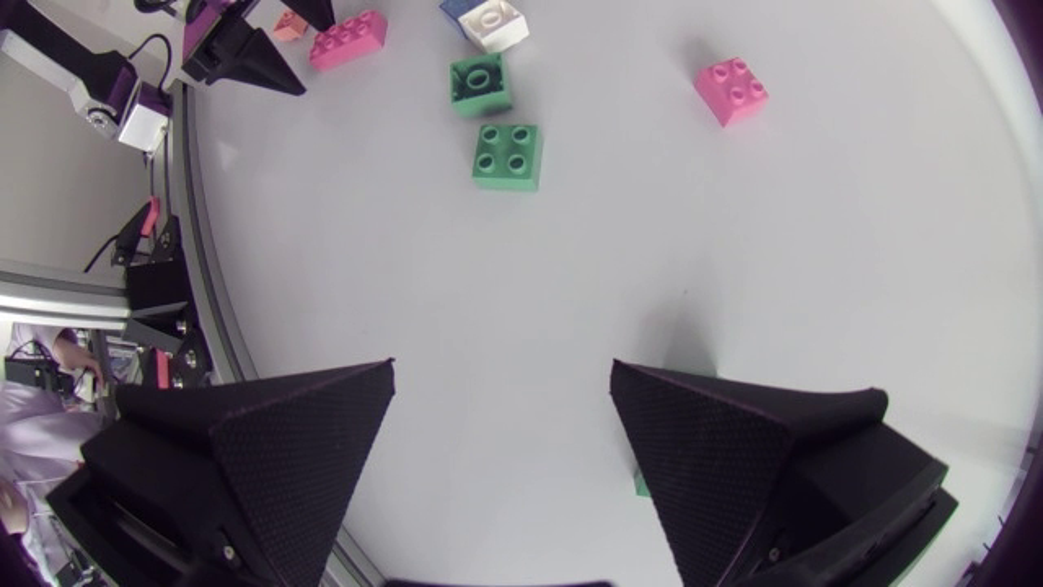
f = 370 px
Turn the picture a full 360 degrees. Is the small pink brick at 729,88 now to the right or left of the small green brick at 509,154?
Right.
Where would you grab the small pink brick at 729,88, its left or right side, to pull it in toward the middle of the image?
Left.
